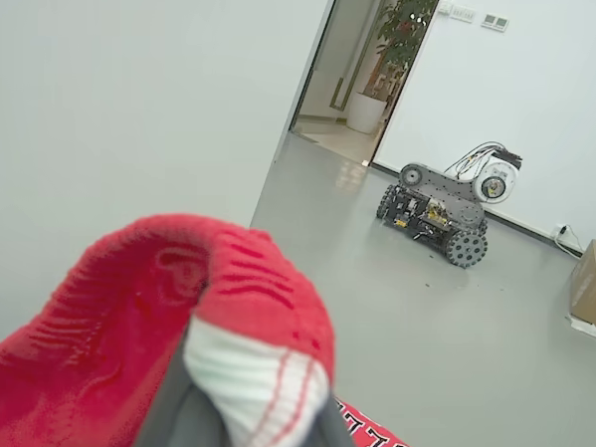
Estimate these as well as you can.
The extra depth of the surface at column 508, row 53 over the surface at column 117, row 172 is 2437 millimeters.
Between the surface at column 112, row 179 and the surface at column 558, row 123, the distance is 3049 millimeters.
From the camera's viewpoint, the closer of the surface at column 558, row 123 and the surface at column 112, row 179 is the surface at column 112, row 179.
In the real scene, the surface at column 29, row 243 and the surface at column 508, row 53 are separated by 3159 millimeters, point to point.
The distance between the lens and the surface at column 29, row 243 is 644 millimeters.
